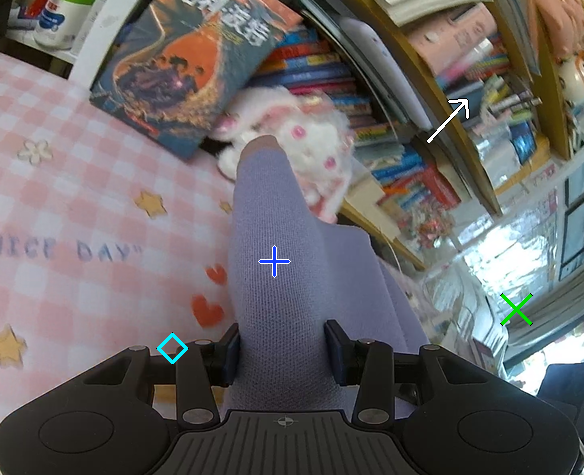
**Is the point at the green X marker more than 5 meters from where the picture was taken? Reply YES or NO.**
NO

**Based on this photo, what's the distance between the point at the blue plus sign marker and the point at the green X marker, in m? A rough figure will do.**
about 3.43 meters

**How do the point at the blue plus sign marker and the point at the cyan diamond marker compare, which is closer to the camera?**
the point at the blue plus sign marker

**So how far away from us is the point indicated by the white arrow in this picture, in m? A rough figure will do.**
about 0.43 meters

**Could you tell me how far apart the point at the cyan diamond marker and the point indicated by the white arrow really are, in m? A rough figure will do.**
about 0.56 meters

